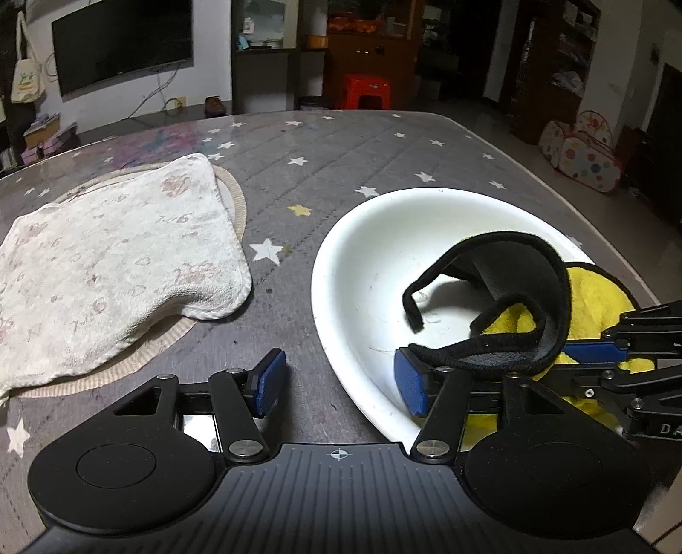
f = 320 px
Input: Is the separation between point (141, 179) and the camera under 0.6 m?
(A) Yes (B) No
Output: (A)
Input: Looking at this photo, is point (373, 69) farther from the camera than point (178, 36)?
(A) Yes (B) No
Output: (A)
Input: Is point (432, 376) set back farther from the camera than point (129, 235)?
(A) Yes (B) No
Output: (B)
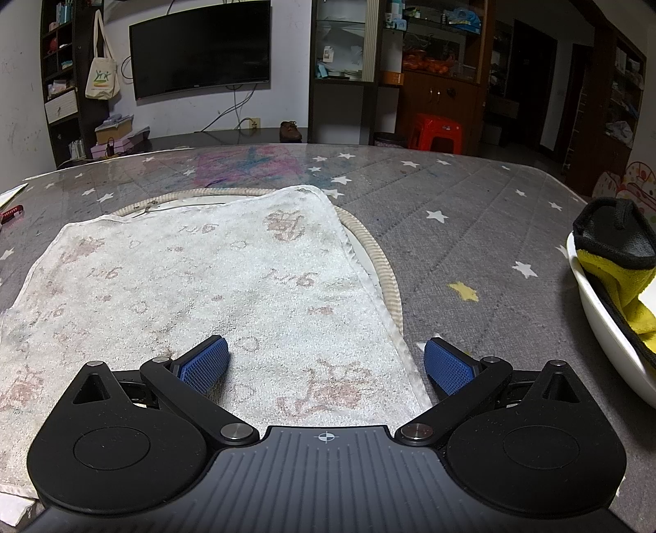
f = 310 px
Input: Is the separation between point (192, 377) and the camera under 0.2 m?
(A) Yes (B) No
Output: (A)
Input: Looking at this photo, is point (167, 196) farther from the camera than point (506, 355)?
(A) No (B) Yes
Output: (B)
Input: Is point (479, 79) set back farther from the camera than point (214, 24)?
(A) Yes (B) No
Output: (A)
